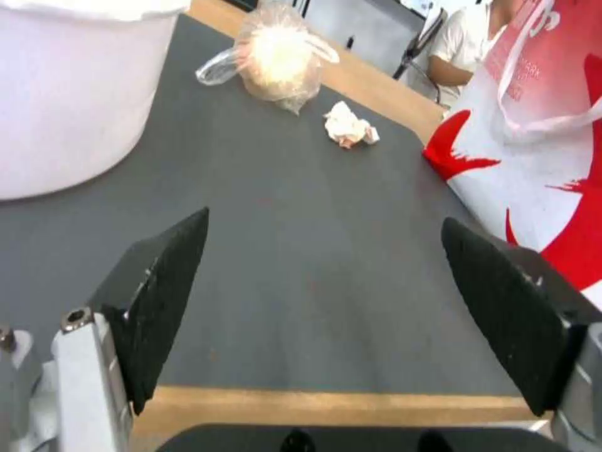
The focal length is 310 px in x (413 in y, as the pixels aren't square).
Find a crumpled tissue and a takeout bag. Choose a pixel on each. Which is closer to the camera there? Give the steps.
Crumpled tissue: pixel (348, 125), depth ~ 40.3 cm
Takeout bag: pixel (538, 157), depth ~ 34.9 cm
Comparison: 34.9 < 40.3
Answer: takeout bag
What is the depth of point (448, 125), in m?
0.486
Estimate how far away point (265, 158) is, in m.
0.301
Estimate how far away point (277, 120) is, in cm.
35.7
